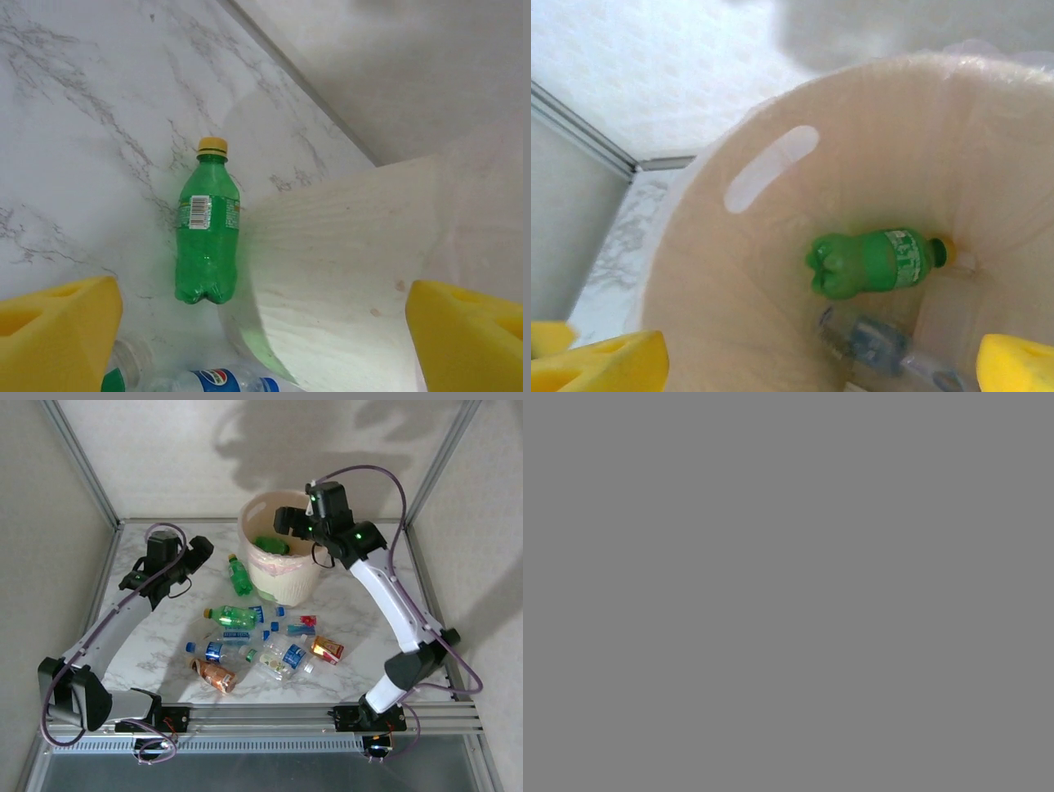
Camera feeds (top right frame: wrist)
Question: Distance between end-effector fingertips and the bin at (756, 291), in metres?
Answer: 0.208 metres, roughly.

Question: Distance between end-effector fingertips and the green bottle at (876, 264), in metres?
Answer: 0.239 metres, roughly.

